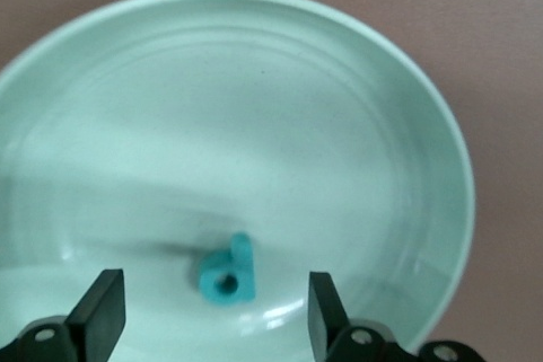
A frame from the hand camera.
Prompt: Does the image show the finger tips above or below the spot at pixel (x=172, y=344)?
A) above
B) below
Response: A

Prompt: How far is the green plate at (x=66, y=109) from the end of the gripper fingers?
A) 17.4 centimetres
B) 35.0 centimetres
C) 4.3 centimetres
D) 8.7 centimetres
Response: D

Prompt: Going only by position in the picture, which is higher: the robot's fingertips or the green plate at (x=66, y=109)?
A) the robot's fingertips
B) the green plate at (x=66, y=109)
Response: B

